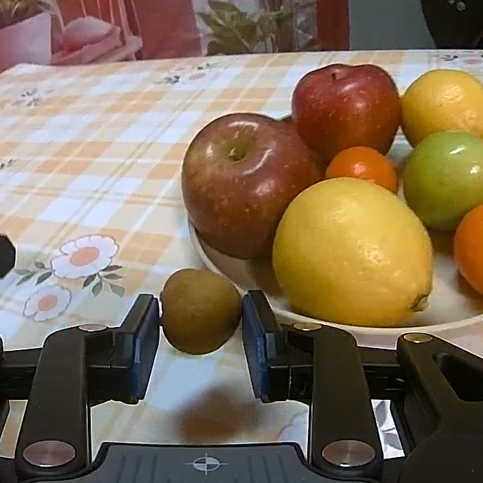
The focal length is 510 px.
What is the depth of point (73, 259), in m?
0.277
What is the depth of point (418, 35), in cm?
148.9
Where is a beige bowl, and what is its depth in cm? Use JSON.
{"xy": [456, 306], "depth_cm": 18.5}
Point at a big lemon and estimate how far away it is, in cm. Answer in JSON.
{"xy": [441, 101], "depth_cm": 24.1}
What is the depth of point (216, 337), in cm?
13.4
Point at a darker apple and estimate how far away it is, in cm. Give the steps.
Position in the image: (244, 165)
Edges: (201, 235), (282, 123)
Apparent size = √((282 - 201)² + (235 - 123)²) = 138 px
Physical size ≈ 6.1 cm
Depth = focal length × physical size / apparent size = 510 × 6.1 / 138 = 22.5 cm
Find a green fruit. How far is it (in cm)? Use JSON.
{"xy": [452, 172], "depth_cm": 19.9}
